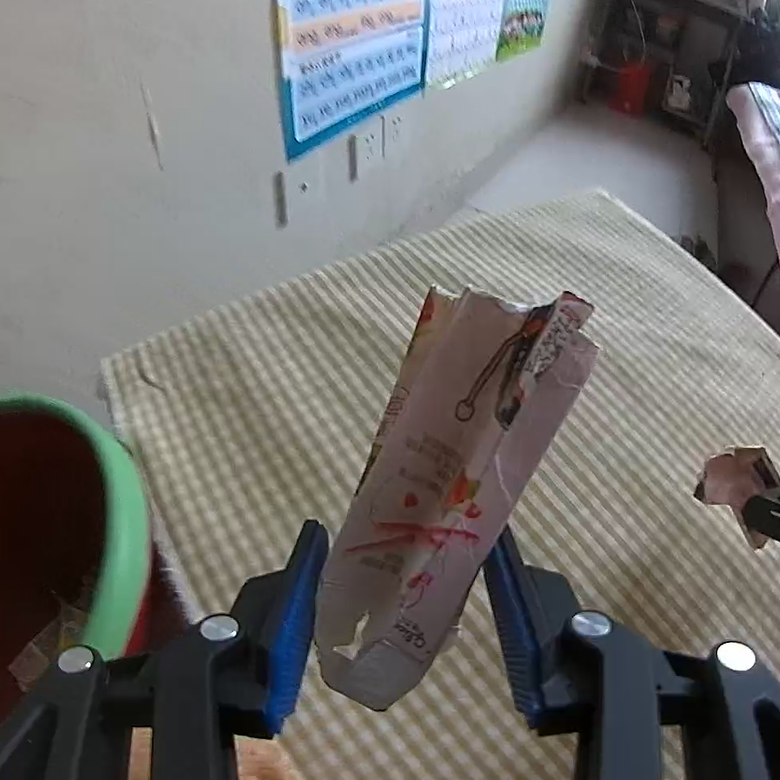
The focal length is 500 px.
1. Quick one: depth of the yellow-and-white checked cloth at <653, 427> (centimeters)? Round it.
Approximately 32 centimeters.
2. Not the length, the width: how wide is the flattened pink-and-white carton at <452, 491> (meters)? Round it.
Around 0.03 meters, I'd say.
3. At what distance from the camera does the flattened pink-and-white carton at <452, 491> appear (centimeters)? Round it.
It's about 10 centimeters away.
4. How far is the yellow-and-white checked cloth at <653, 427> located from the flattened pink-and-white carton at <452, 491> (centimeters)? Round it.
About 27 centimeters apart.
